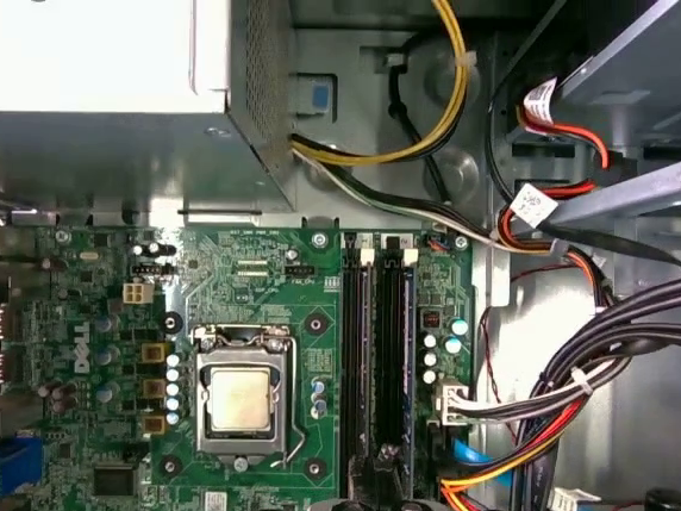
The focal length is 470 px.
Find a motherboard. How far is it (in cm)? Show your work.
Position in the image: (208, 372)
Opposite edges: (25, 397), (431, 397)
Span in pixels = 431 - 25 = 406 px
Real span ~ 20.8 cm
Distance from the camera = focal length * real span / span in pixels = 470 * 20.8 / 406 = 24.1 cm
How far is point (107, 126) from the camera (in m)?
0.11
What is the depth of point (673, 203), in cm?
12.3
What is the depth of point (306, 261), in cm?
24.4
